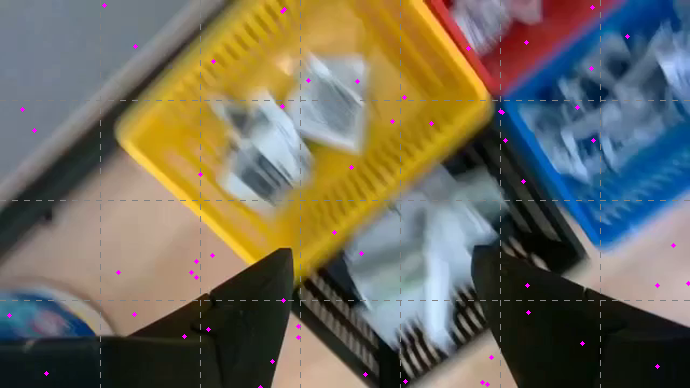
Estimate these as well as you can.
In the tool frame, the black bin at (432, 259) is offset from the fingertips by 4.2 centimeters to the right, 5.4 centimeters down and 9.4 centimeters forward.
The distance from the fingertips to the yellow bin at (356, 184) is 10.7 centimeters.
